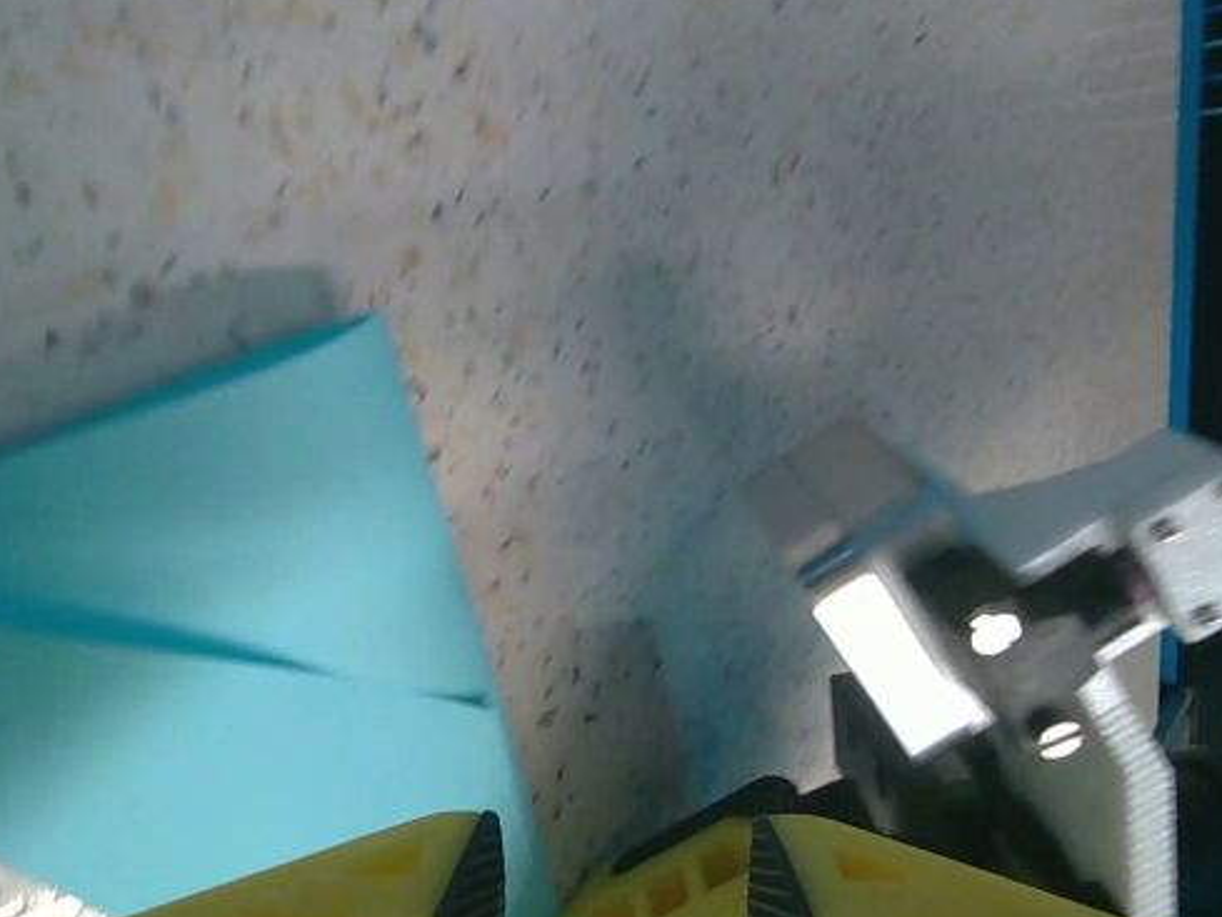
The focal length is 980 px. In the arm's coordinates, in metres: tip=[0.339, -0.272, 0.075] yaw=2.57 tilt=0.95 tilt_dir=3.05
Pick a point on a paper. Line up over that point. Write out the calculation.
Paper: pixel (158, 653)
Going straight down, the gripper lands at: (269, 726)
Error right in the picture ≈ -0.015 m
Error up in the picture ≈ 0.013 m
Picture right, in the arm's axes = (cos(yaw), sin(yaw)) = (cos(2.57), sin(2.57)) = (-0.841, 0.541)
Picture up, in the arm's axes = (-sin(yaw), cos(yaw)) = (-0.541, -0.841)
Move = error right × picture right + error up × picture up = -0.015 × (-0.841, 0.541) + 0.013 × (-0.541, -0.841) = (0.006, -0.019) m
New position = tip + move = (0.339, -0.272) + (0.006, -0.019) = (0.345, -0.291) m
Distance to move = √(0.006² + (-0.019)²) = 0.01992 m
Lined up to begin with (within 0.02 m)? 0.01992 < 0.02, so yes
